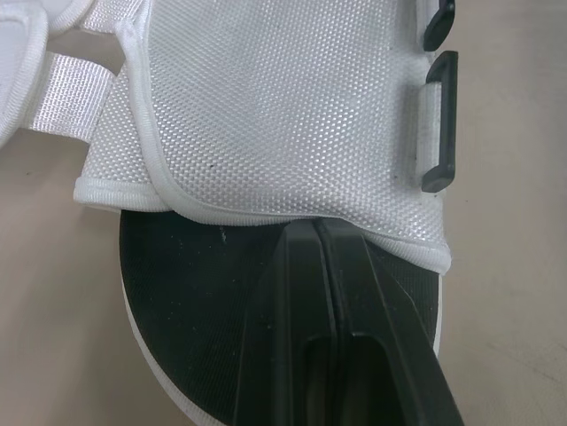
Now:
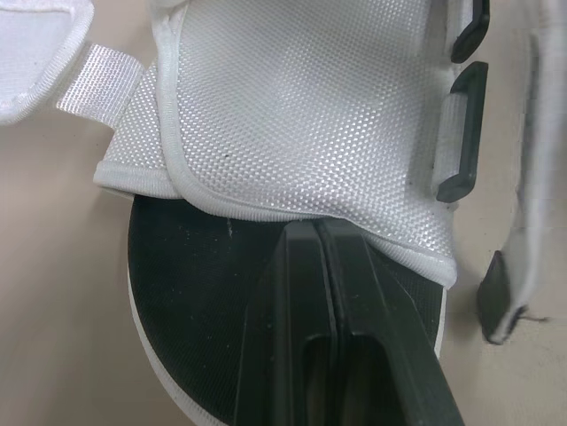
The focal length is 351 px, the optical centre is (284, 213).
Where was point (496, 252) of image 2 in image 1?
moved
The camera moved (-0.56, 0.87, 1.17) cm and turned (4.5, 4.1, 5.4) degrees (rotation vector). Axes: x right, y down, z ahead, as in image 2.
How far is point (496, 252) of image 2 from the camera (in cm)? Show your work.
Match in image 1: it moved, so can't triangulate
Depth by eye ≈ 10.1 cm
